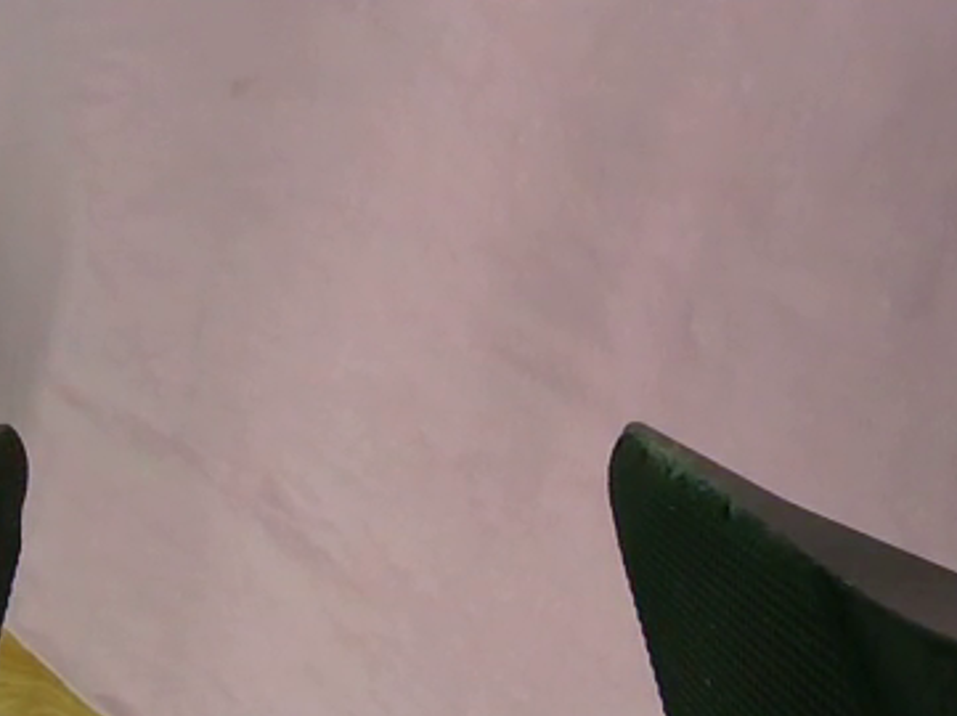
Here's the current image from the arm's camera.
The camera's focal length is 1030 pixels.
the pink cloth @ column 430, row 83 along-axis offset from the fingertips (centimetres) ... 19
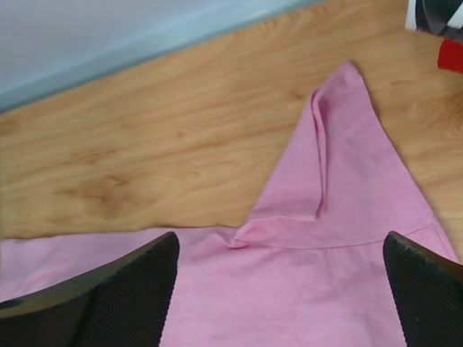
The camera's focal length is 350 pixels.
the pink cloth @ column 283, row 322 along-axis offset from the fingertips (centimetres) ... 6
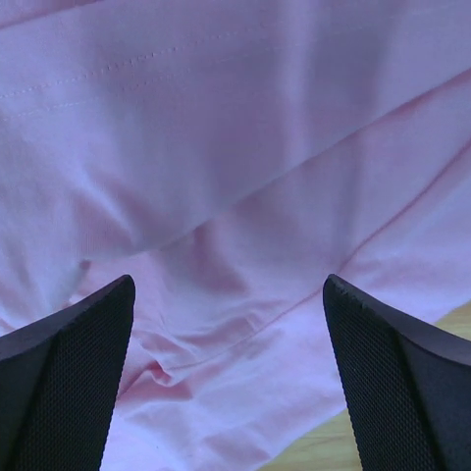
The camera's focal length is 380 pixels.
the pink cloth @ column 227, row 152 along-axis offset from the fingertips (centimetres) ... 3
